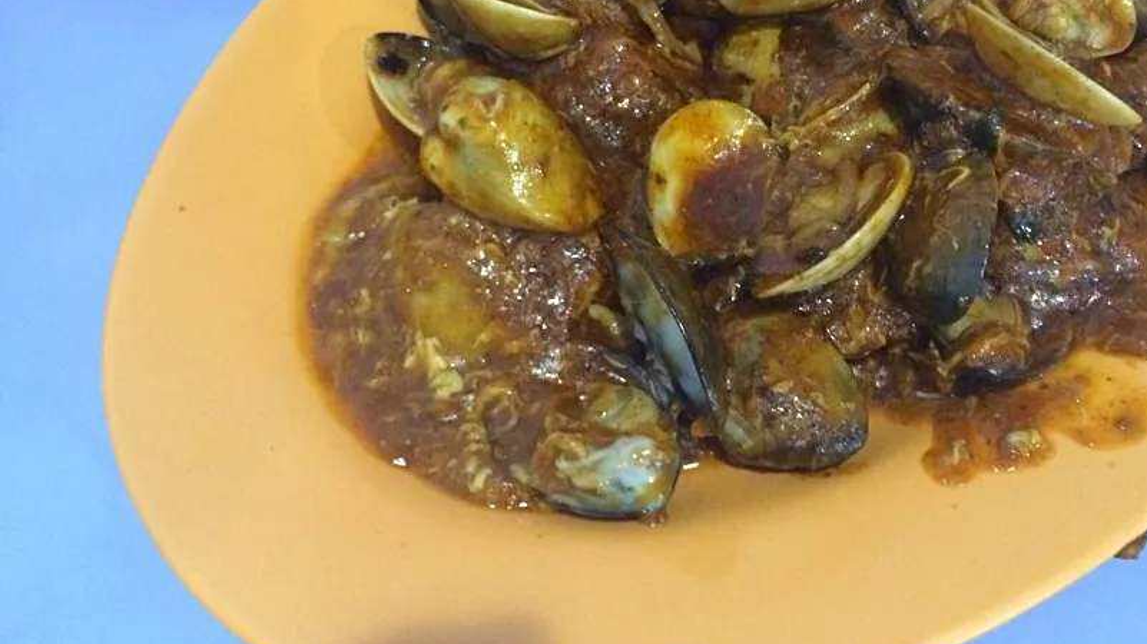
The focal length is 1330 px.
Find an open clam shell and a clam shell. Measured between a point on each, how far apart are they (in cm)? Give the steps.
Open clam shell: pixel (670, 319), depth ≈ 29.8 cm
Clam shell: pixel (1043, 72), depth ≈ 31.5 cm
Difference across the image ≈ 10.5 cm
Depth difference = 31.5 - 29.8 = 1.7 cm
Straight-line distance = sqrt(difference across the image^2 + depth difference^2) = sqrt(10.5^2 + 1.7^2) = 10.6 cm
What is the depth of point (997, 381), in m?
0.307
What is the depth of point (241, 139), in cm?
36.1
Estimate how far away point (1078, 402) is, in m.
0.300
